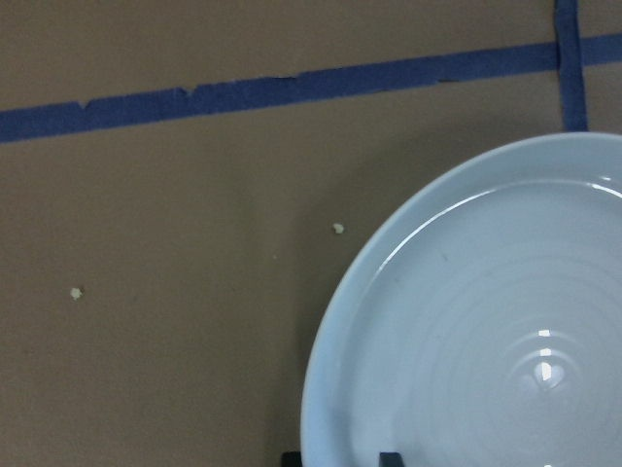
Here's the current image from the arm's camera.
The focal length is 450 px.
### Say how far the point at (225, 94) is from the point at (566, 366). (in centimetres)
about 15.0 cm

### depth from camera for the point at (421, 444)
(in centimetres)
about 15.4 cm

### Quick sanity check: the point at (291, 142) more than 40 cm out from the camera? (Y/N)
N

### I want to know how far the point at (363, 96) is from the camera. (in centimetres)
about 15.8 cm

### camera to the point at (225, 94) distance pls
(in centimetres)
about 15.2 cm

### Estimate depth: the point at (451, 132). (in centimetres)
about 16.3 cm

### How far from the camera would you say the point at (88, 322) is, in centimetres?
about 15.3 cm

